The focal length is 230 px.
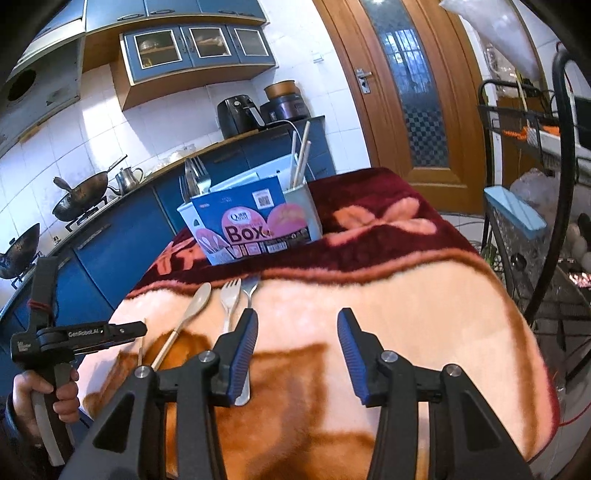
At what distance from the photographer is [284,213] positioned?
27.3cm

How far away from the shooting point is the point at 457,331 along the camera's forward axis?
0.130 meters

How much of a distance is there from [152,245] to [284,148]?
34.27 inches

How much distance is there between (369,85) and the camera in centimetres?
106.0

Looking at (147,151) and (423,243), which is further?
(147,151)

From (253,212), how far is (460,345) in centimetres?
25.2

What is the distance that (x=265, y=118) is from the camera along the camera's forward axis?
133.4cm

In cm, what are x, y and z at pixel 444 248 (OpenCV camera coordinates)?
(15.9, -0.9, 20.5)

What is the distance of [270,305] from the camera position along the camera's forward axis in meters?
0.225

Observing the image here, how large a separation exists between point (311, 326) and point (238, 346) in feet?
0.362

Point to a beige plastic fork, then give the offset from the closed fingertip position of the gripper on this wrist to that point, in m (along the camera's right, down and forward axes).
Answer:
(229, 299), offset (-0.076, 0.012, 0.117)

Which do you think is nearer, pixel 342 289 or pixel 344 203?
pixel 342 289

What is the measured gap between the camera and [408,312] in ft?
0.534

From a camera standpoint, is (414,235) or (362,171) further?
(362,171)

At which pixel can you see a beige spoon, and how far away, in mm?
(192, 310), 252 mm

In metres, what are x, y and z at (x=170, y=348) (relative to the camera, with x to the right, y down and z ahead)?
(-0.141, 0.103, 0.211)

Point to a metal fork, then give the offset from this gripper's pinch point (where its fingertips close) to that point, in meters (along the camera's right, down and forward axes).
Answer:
(250, 288), offset (-0.052, -0.001, 0.119)

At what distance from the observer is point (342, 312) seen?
0.371 ft

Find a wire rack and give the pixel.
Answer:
[559,209]

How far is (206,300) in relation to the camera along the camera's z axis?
0.258m

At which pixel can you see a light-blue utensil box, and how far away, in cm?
[255, 218], 27.4 cm

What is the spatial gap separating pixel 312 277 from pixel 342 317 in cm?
12.9

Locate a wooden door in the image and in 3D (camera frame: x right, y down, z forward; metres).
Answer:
(413, 92), at (0.692, -0.968, 0.941)
